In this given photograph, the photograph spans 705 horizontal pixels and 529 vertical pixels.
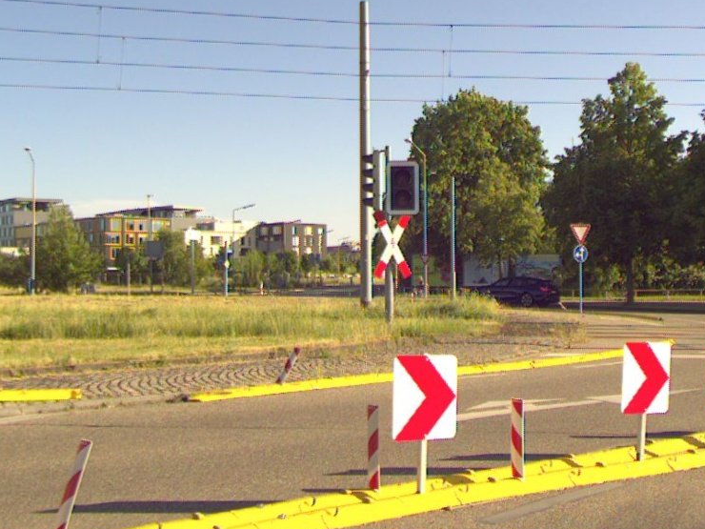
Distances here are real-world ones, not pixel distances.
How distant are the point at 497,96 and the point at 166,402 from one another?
225 ft

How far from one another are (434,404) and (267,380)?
487 cm

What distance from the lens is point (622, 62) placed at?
53514 millimetres

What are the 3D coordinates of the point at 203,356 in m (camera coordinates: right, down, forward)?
(-1.98, 1.19, 12.62)

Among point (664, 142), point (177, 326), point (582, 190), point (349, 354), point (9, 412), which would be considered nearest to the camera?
point (9, 412)

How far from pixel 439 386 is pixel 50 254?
250ft

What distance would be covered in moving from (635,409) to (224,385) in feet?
15.6

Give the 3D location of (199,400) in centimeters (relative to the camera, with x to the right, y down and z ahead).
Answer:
(-158, 135, 981)

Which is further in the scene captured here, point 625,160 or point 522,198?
point 522,198

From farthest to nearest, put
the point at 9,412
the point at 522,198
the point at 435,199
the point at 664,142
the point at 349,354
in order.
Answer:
the point at 435,199
the point at 522,198
the point at 664,142
the point at 349,354
the point at 9,412

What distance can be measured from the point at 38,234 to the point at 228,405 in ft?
234

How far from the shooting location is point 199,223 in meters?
45.5

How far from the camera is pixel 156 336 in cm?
1418

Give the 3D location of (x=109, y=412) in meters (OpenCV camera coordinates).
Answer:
(-2.29, 1.34, 8.98)

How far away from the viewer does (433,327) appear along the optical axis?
1729cm

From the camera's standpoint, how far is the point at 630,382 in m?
6.91

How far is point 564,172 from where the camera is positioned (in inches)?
2004

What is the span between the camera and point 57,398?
9343 millimetres

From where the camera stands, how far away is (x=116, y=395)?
962cm

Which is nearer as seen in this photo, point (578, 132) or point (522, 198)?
point (578, 132)

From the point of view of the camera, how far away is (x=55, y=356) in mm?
11578

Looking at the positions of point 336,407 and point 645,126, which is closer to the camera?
point 336,407

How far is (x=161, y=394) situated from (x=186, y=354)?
8.58 feet
